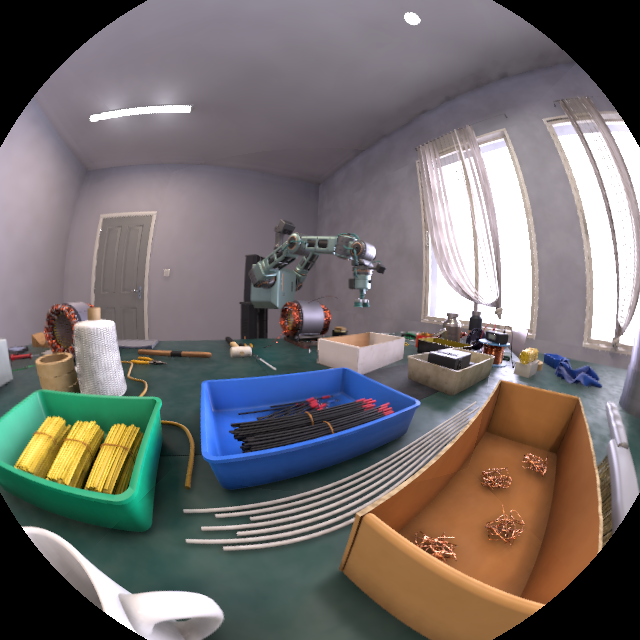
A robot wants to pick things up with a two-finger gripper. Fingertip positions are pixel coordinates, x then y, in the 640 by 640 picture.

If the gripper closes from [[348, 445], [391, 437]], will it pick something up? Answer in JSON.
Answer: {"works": false, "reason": "too_narrow"}

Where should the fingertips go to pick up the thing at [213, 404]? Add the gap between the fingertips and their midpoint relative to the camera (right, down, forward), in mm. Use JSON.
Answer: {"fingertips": [[197, 442], [226, 437]], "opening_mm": 37, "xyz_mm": [-126, 139, 207]}

